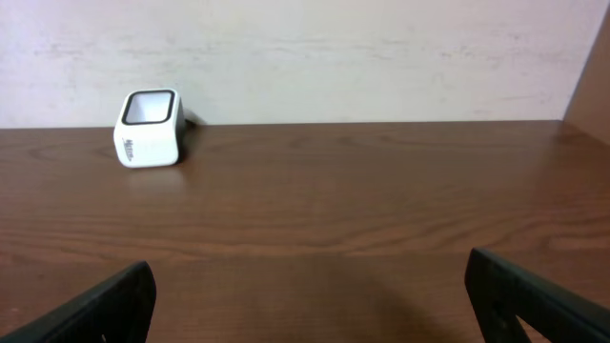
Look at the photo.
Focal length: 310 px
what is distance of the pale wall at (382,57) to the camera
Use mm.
555 mm
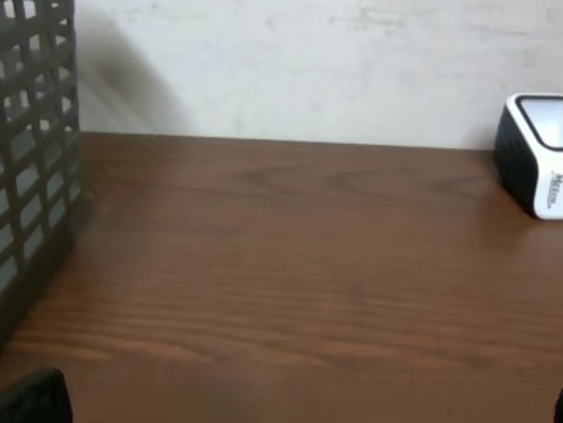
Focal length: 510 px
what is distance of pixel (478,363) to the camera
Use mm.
323 mm
